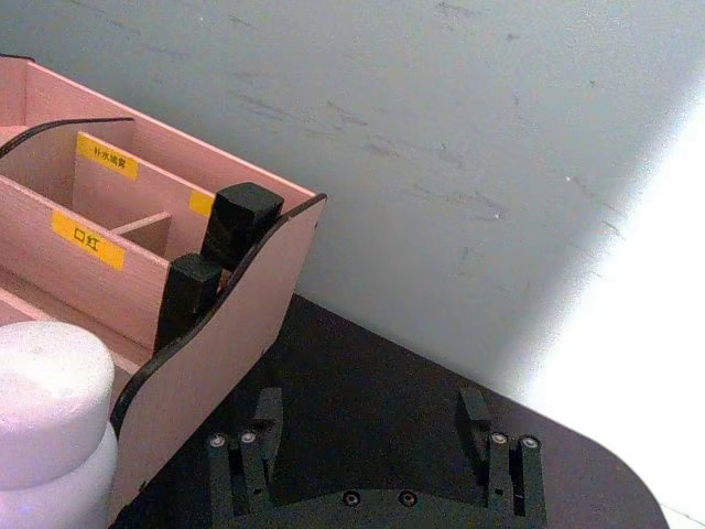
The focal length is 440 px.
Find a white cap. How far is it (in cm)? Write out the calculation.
Location: (57, 369)
Endpoints: (57, 322), (57, 476)
Apparent size = 476 - 322 = 154 px
Physical size ≈ 3.9 cm
Distance = focal length · physical size / apparent size = 440 · 3.9 / 154 = 11.1 cm
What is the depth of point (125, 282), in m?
0.242
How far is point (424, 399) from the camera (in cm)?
37.7
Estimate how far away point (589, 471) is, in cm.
37.0
